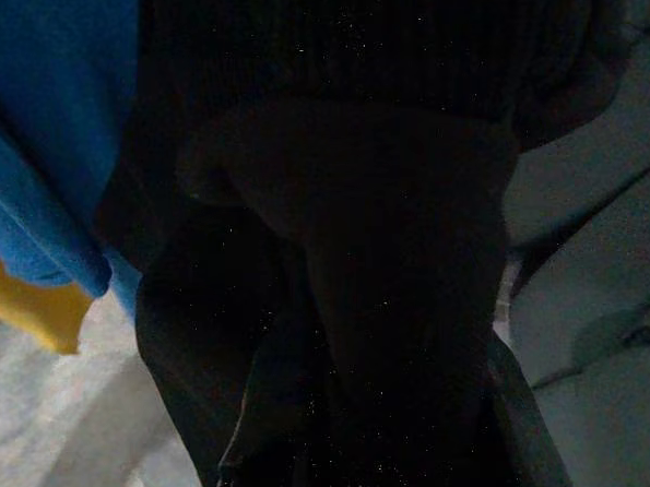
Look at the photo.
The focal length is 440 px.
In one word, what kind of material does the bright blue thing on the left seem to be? Fabric
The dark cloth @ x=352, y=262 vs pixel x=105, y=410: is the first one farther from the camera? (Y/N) N
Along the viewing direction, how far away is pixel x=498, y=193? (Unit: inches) 2.4
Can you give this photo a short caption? Dark, dim view of shadowy fabric
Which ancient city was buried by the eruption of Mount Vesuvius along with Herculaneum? Pompeii was buried along with Herculaneum when Vesuvius erupted in AD 79.
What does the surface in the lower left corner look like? It is a pale, greyish surface with a shadow across part of it.
